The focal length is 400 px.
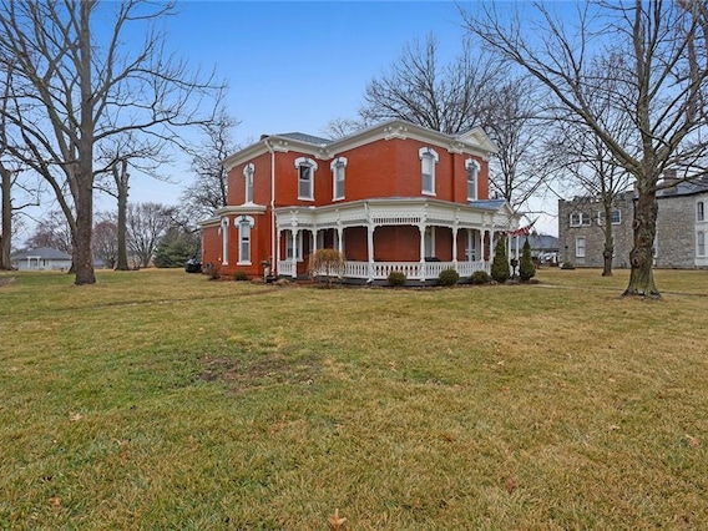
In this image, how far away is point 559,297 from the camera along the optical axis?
1272 centimetres

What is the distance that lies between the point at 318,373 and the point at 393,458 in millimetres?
2103

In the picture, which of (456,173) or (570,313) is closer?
(570,313)

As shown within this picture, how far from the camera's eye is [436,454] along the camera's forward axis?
3.04m

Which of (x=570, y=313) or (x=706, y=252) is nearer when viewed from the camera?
(x=570, y=313)

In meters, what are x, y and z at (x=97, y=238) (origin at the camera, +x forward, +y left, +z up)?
(61.09, 39.64, 4.14)

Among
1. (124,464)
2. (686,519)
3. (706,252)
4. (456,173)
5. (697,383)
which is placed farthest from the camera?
(706,252)

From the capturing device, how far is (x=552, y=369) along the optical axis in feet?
17.0

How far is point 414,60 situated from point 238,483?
29215 mm

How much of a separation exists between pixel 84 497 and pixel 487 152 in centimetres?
2302

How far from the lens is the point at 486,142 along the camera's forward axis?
22.3 meters

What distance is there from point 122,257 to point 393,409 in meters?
33.8

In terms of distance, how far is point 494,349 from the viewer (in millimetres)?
6154

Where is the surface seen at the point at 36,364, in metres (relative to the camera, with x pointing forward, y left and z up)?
(5.19, 4.18, -1.31)

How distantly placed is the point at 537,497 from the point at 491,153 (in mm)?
22627

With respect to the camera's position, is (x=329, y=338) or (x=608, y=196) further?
(x=608, y=196)

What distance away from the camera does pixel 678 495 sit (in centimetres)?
259

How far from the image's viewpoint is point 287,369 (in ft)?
16.7

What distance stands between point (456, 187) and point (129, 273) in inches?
823

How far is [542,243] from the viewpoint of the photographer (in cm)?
6404

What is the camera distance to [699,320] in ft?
28.7

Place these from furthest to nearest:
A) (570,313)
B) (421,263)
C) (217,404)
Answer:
(421,263) > (570,313) > (217,404)

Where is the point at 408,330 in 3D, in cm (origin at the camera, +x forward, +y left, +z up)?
(751, -102, -124)
